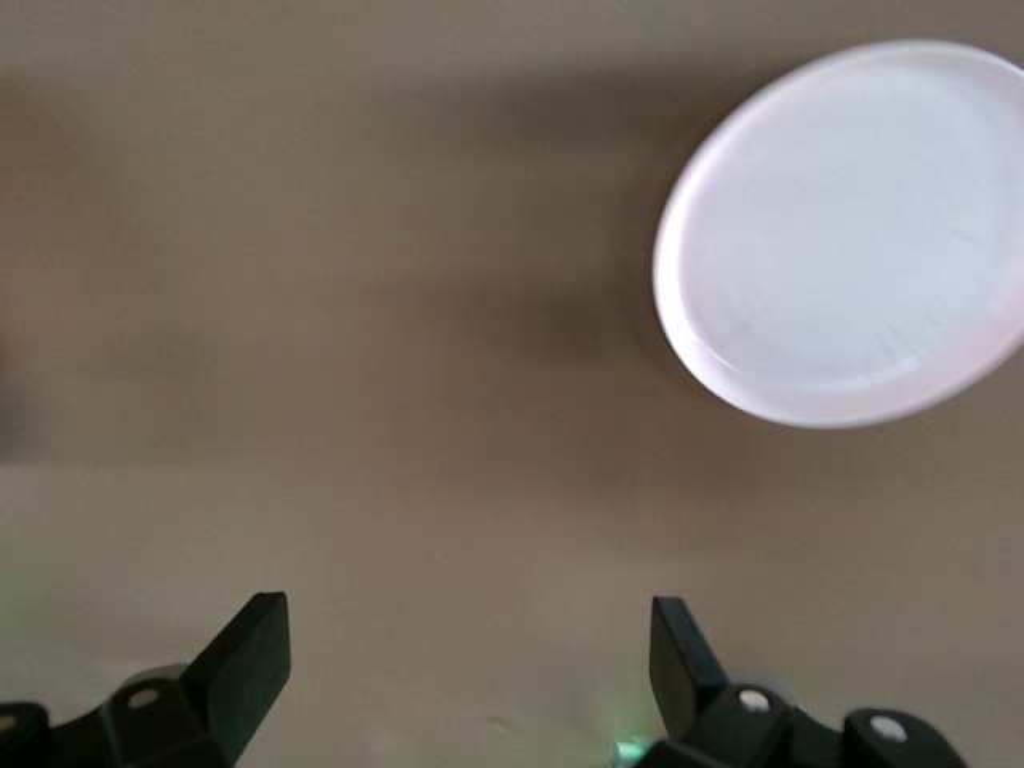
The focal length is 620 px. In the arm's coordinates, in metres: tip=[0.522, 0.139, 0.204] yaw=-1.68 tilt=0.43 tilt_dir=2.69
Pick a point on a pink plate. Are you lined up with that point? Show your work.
Pink plate: pixel (839, 231)
Going straight down, the gripper lands at: (549, 308)
Gap right in the image ≈ 0.141 m
Gap up in the image ≈ 0.050 m
Image right, in the arm's axes = (cos(yaw), sin(yaw)) = (cos(-1.68), sin(-1.68)) = (-0.109, -0.994)
Image up, in the arm's axes = (-sin(yaw), cos(yaw)) = (0.994, -0.109)
Move = gap right × image right + gap up × image up = 0.141 × (-0.109, -0.994) + 0.050 × (0.994, -0.109) = (0.034, -0.146) m
New position = tip + move = (0.522, 0.139) + (0.034, -0.146) = (0.556, -0.007) m
Distance to move = √(0.034² + (-0.146)²) = 0.150 m
Lined up (within 0.02 m)? 0.150 ≥ 0.02, so no
